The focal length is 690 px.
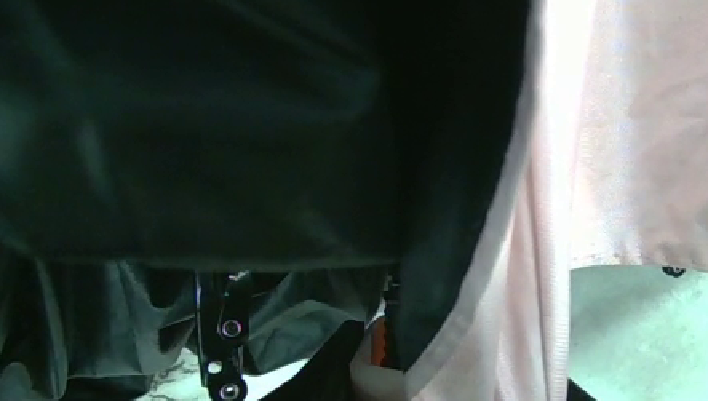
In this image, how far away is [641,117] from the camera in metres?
0.159

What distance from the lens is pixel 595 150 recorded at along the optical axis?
159 millimetres

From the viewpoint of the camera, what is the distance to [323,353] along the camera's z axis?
4.80 inches

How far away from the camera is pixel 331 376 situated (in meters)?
0.109

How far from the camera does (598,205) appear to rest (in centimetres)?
16.3

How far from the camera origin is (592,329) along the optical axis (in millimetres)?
183

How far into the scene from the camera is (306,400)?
0.323ft
